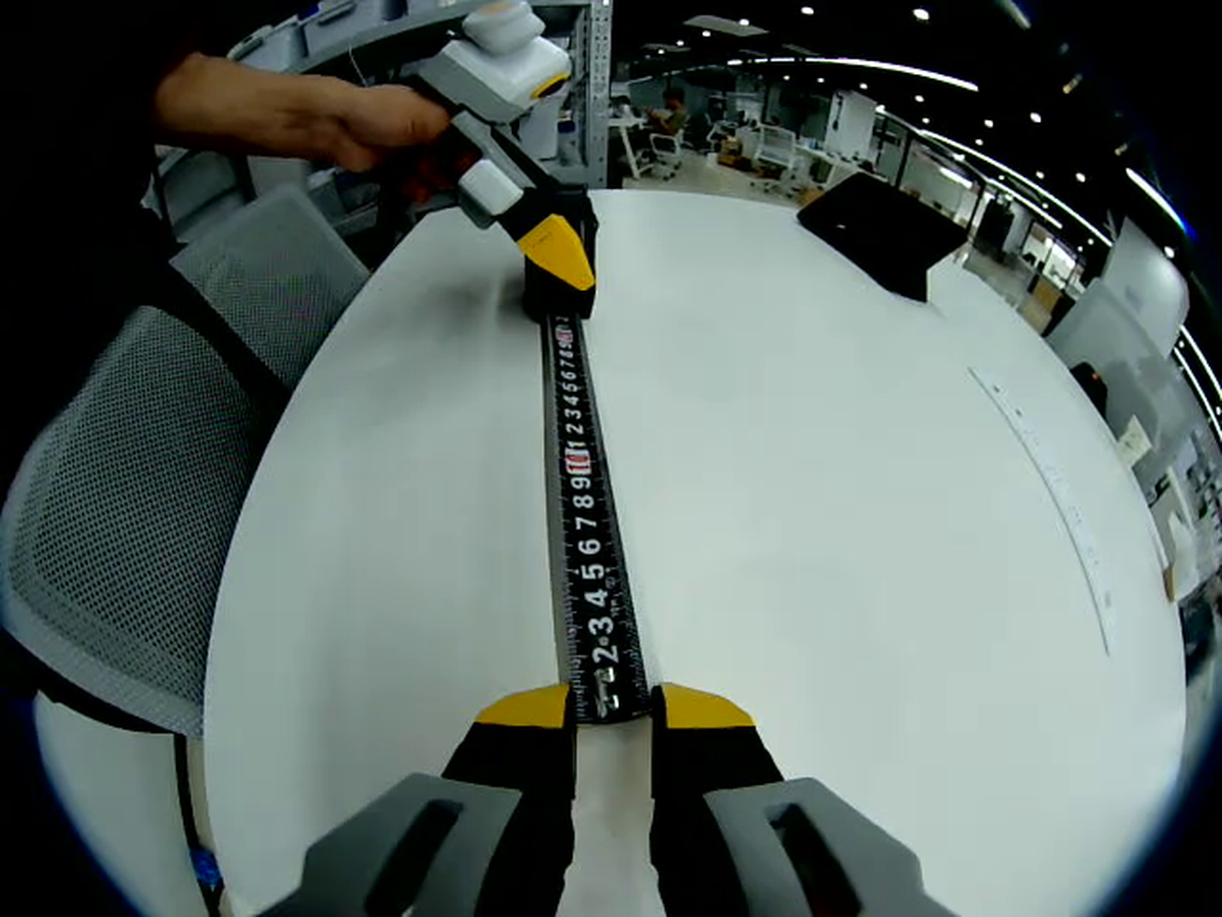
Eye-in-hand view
depth at the tape measure at x=608, y=682	11 cm.
